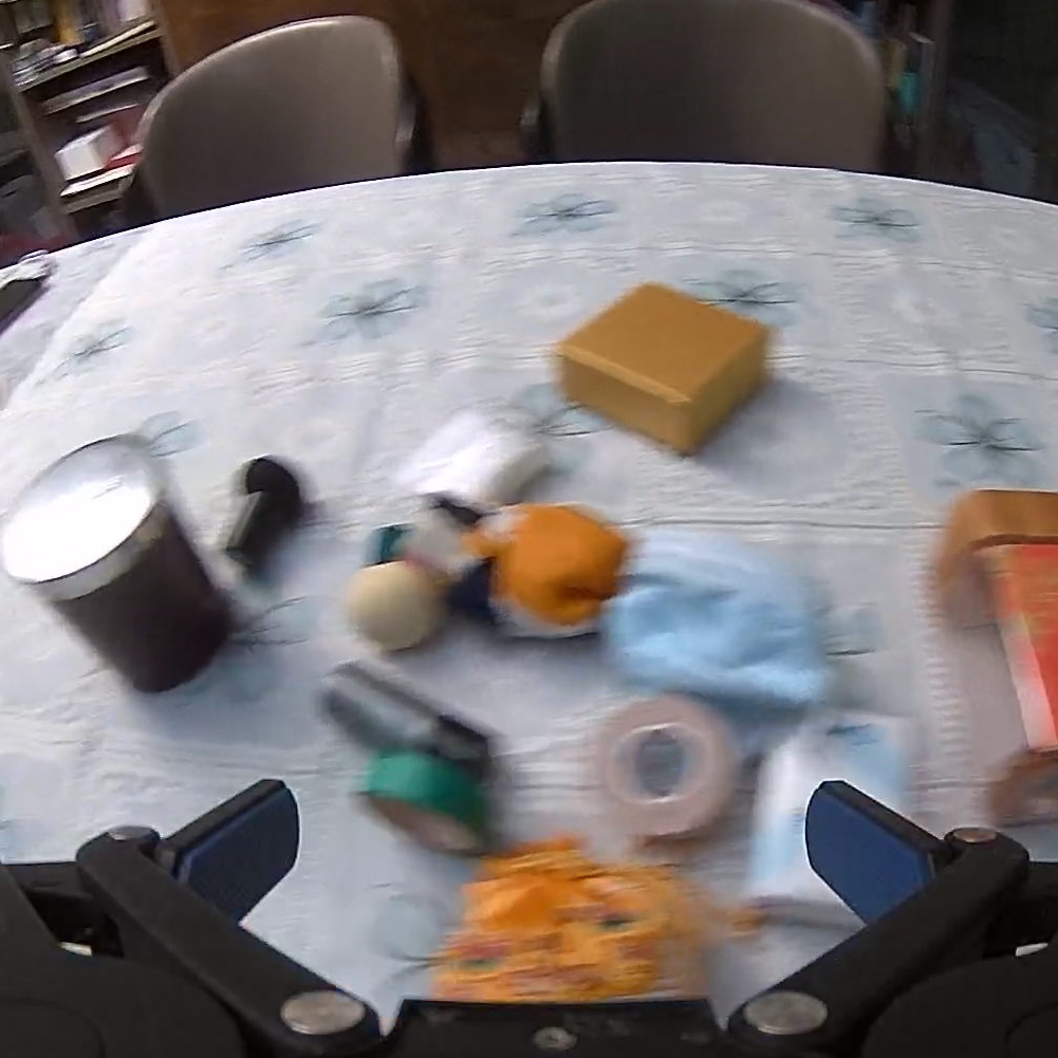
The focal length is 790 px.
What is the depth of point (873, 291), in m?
0.491
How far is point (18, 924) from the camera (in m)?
0.065
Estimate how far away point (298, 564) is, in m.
0.380
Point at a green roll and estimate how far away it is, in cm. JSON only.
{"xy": [424, 801], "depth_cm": 25.0}
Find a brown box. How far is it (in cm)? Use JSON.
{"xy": [667, 360], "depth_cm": 39.4}
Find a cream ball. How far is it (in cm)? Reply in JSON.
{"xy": [392, 604], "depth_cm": 32.4}
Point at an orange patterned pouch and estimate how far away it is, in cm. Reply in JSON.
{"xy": [576, 927], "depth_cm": 22.4}
